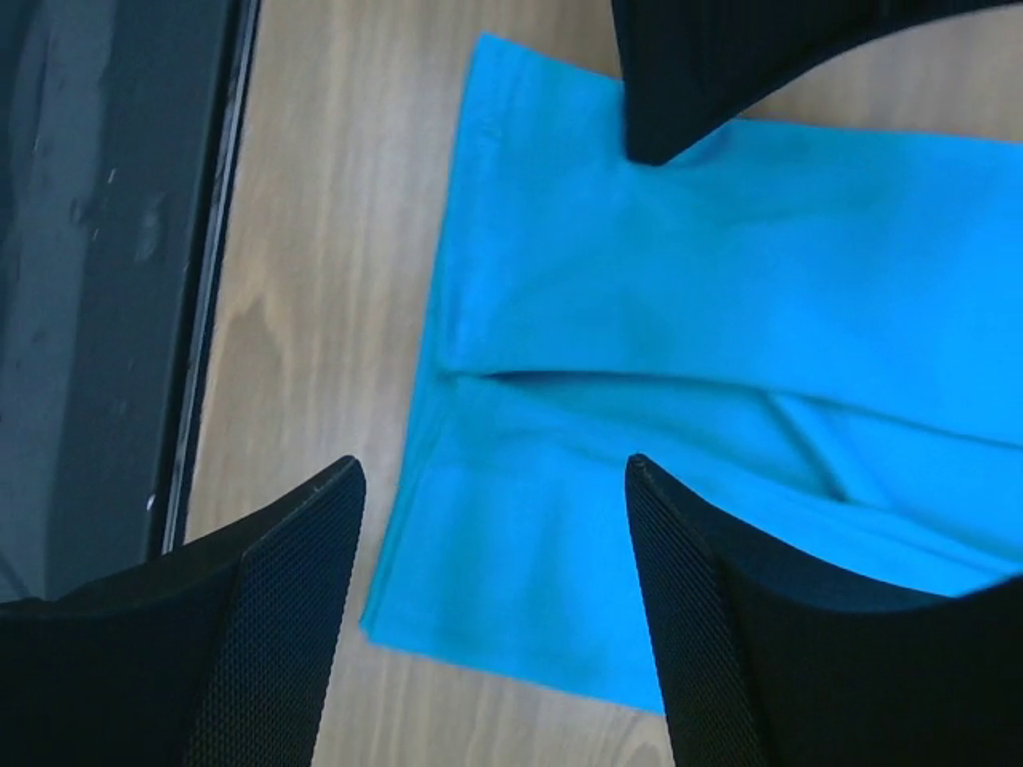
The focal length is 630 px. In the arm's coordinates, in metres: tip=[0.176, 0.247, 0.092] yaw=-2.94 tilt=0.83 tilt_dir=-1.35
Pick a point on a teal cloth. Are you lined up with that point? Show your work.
Teal cloth: pixel (779, 312)
Going straight down, the gripper lands at: (503, 432)
Error right in the image ≈ 0.097 m
Error up in the image ≈ 0.042 m
Image right, in the arm's axes = (cos(yaw), sin(yaw)) = (cos(-2.94), sin(-2.94)) = (-0.980, -0.200)
Image up, in the arm's axes = (-sin(yaw), cos(yaw)) = (0.200, -0.980)
Move = error right * image right + error up * image up = 0.097 * (-0.980, -0.200) + 0.042 * (0.200, -0.980) = (-0.087, -0.061) m
Goal = tip + move = (0.176, 0.247) + (-0.087, -0.061) = (0.089, 0.186) m
Distance to move = sqrt((-0.087)^2 + (-0.061)^2) = 0.106 m
Lined up (within 0.02 m)? 0.106 >= 0.02, so no
